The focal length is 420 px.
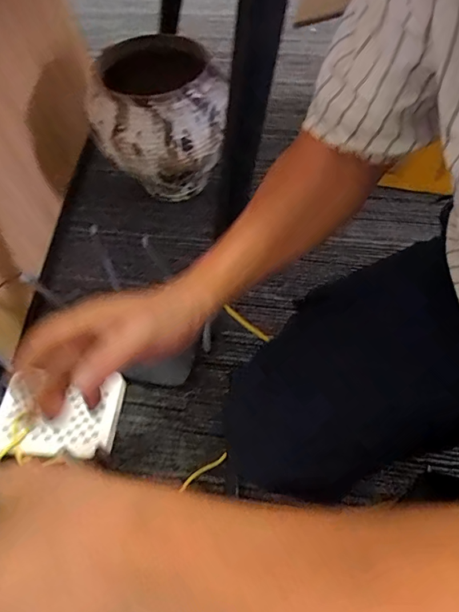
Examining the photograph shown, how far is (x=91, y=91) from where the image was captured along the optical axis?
30.07 inches

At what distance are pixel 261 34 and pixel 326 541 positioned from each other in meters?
0.480

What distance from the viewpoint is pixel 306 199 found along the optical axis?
1.228 feet

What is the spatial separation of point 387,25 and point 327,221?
0.167 meters

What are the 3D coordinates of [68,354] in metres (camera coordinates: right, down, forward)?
(-0.128, 0.038, 0.341)

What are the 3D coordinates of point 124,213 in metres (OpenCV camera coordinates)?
(-0.243, -0.215, 0.967)

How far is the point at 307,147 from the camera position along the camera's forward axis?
0.374 meters

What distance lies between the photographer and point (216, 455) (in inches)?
26.66

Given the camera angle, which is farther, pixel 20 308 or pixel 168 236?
pixel 168 236

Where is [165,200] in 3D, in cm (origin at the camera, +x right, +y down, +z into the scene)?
(-14.8, -24.6, 96.9)

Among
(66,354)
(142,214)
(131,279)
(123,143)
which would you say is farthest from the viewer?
(142,214)

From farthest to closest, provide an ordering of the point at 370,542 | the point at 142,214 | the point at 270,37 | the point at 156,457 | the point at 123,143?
the point at 142,214
the point at 123,143
the point at 156,457
the point at 270,37
the point at 370,542

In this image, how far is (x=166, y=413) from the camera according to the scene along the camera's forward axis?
71.6 centimetres

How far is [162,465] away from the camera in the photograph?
2.218 feet

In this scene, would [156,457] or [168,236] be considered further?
[168,236]

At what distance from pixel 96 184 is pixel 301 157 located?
0.758 metres

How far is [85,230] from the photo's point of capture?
36.42 inches

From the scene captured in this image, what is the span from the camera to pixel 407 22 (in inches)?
9.99

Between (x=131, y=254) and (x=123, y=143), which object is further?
(x=131, y=254)

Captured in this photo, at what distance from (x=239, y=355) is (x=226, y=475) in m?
0.202

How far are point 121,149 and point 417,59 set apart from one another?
0.606m

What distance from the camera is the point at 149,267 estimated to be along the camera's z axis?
2.897 feet

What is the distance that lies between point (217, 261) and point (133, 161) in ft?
1.676
